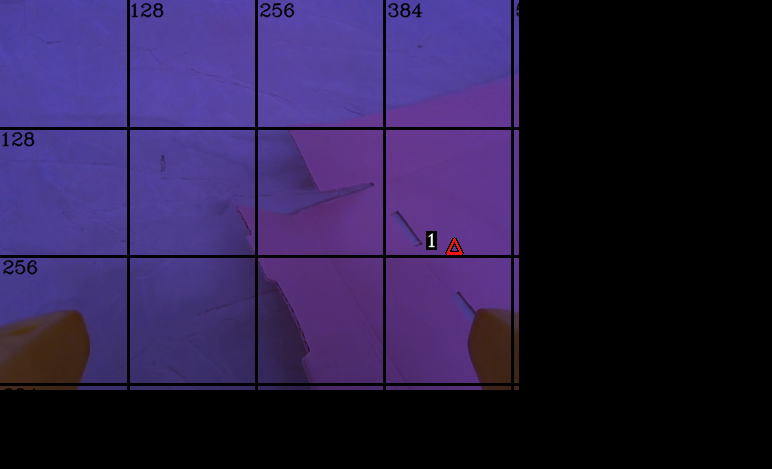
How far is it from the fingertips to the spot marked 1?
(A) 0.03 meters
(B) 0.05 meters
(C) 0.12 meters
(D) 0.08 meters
(C)
